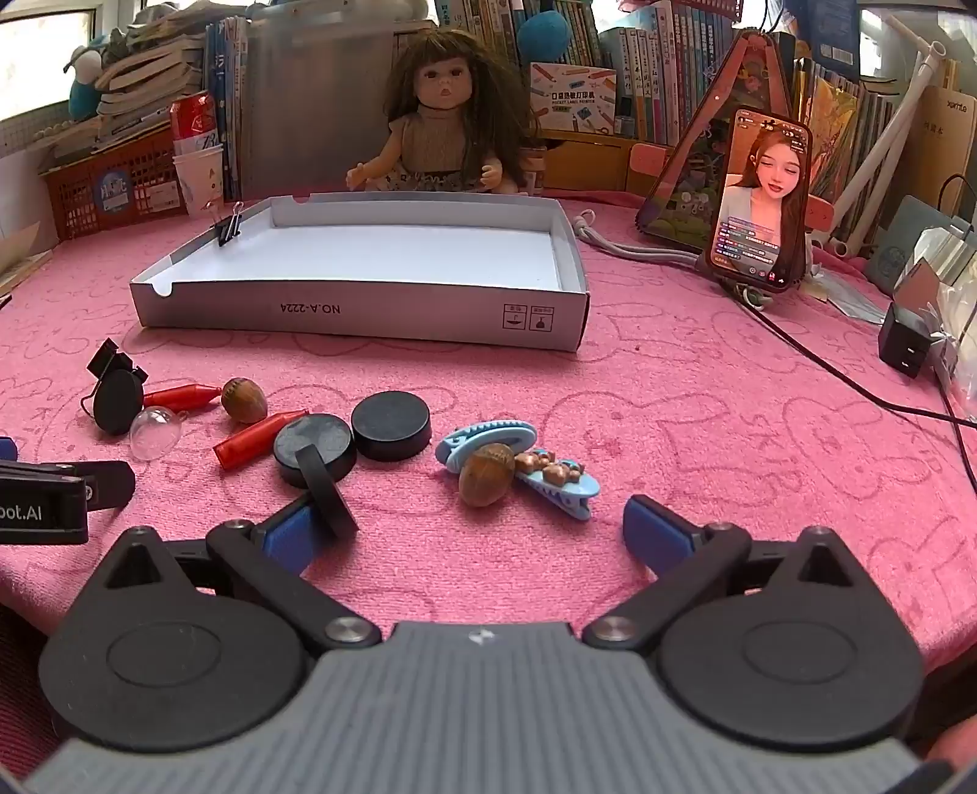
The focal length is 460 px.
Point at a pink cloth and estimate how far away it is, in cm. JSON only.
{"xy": [679, 400], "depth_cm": 22.1}
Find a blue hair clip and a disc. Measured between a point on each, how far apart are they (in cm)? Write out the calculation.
Blue hair clip: at (517, 433), depth ≈ 17.8 cm
Disc: at (391, 422), depth ≈ 18.5 cm
Gap across the image ≈ 5.1 cm
Depth gap = 18.5 - 17.8 = 0.7 cm
Distance = √(gap across the image² + depth gap²) = √(5.1² + 0.7²) = 5.1 cm
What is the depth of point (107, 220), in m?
0.556
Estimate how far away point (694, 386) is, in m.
0.232
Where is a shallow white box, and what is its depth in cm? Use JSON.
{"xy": [402, 265], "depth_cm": 34.3}
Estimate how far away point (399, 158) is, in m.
0.518
